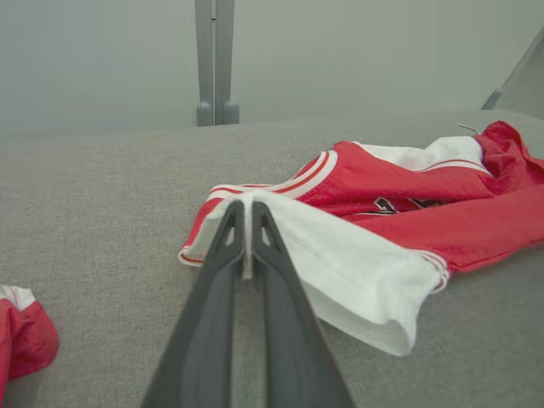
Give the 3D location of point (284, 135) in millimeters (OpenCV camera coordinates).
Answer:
(17, -93, 376)

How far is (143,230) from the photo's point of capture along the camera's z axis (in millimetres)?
230

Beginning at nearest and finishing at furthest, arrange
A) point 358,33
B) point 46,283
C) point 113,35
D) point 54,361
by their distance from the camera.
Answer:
point 54,361 < point 46,283 < point 113,35 < point 358,33

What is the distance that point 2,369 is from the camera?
4.85 inches

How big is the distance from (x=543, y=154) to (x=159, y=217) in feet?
1.775

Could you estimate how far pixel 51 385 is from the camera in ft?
0.493

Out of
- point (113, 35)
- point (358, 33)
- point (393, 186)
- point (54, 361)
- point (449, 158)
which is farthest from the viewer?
point (358, 33)

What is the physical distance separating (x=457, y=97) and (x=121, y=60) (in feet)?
3.315

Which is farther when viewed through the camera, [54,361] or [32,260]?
[32,260]

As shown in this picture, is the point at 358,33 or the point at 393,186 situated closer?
the point at 393,186

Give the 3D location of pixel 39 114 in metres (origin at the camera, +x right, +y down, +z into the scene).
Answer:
(-0.508, -0.196, 0.532)

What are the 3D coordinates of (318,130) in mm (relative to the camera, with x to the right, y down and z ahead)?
(64, -104, 397)

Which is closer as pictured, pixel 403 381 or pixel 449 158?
pixel 403 381

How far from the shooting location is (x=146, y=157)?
0.300m

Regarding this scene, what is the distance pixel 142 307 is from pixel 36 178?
197mm

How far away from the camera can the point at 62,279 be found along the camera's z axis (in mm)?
192

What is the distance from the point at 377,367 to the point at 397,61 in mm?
803

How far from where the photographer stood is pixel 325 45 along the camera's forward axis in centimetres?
65.8

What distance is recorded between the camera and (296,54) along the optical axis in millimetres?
649

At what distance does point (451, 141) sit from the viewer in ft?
1.034

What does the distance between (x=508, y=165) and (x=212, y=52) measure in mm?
549

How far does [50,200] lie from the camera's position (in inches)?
9.38

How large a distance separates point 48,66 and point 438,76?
1.013 metres
